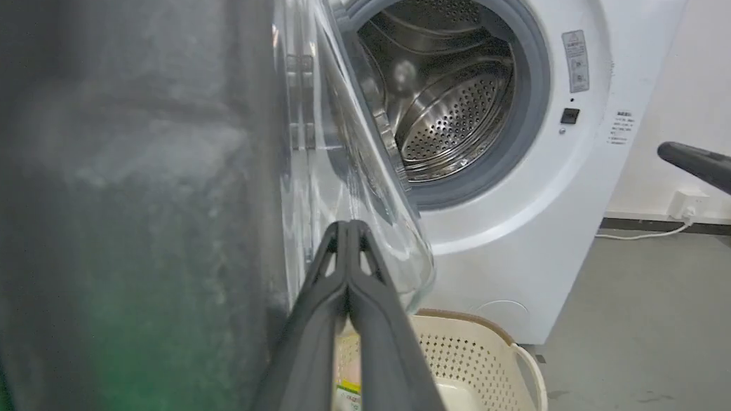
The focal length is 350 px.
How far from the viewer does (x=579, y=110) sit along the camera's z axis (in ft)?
1.609

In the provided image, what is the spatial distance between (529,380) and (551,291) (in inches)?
7.13

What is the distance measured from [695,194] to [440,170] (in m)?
1.053

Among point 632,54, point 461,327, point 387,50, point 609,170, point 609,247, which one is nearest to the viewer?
point 632,54

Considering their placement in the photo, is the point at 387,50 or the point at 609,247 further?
the point at 609,247

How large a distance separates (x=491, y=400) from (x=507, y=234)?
0.923 feet

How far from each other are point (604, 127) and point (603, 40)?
0.383 ft

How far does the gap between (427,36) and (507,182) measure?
1.396 feet

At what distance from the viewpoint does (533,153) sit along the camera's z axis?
0.524 metres

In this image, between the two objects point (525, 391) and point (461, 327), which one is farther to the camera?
point (461, 327)

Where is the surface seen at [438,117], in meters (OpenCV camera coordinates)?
(0.183, -0.221, 0.870)

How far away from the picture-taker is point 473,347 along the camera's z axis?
1.954ft

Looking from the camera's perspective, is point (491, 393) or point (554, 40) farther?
point (491, 393)

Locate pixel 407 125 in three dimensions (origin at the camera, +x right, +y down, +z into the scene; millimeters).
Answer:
(105, -204, 880)

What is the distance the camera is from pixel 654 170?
3.507 feet

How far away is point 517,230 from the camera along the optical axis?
1.849ft

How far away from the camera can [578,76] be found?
1.540 ft

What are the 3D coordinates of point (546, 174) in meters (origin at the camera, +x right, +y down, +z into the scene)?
(0.280, -0.047, 0.536)

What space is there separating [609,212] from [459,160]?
2.749ft

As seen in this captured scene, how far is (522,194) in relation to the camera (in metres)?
0.553

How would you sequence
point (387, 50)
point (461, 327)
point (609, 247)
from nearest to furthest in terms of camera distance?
point (461, 327) → point (387, 50) → point (609, 247)

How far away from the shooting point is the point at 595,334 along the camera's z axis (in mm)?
762

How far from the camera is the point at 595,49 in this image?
45.0 centimetres
